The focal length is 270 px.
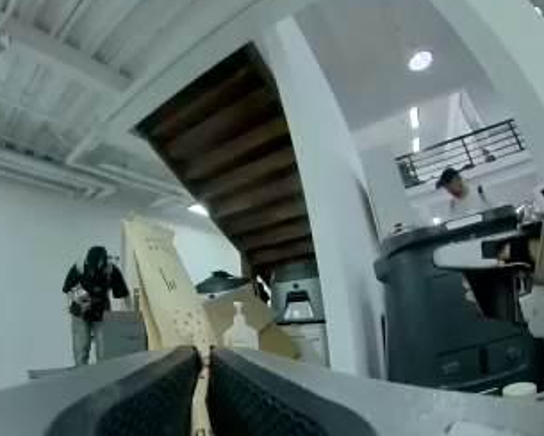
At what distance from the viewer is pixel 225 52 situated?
1.62m

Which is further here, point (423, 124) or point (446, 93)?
point (423, 124)

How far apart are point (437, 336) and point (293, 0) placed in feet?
5.87

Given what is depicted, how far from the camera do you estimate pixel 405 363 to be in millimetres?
924

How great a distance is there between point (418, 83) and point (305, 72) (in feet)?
20.43

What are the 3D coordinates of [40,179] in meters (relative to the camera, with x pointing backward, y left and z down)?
(-2.308, 2.585, -0.435)

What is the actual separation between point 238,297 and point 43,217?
260.1 centimetres

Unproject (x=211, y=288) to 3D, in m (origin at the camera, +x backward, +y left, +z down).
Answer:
(-2.201, 0.496, 0.602)

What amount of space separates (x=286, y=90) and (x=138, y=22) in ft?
3.87

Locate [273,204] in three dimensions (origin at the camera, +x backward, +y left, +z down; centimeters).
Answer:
(-284.6, -2.1, -13.9)

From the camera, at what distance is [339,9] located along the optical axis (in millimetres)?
4123

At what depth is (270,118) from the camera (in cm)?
222.1

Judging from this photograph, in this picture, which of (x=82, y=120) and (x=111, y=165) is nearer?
(x=82, y=120)

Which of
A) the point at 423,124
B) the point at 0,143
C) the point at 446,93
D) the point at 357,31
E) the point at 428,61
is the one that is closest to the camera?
the point at 0,143

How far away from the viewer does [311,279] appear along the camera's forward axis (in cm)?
194.8

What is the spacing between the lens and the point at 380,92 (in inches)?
254.42

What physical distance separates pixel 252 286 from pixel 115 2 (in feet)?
8.02

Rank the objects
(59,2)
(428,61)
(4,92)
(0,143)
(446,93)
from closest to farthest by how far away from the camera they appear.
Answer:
(59,2) → (4,92) → (0,143) → (428,61) → (446,93)

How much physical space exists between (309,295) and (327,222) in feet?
3.07

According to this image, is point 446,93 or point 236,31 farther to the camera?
point 446,93

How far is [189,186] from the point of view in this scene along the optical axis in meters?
2.69

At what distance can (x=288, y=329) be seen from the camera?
1.56 m

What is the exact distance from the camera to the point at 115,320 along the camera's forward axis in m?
1.55
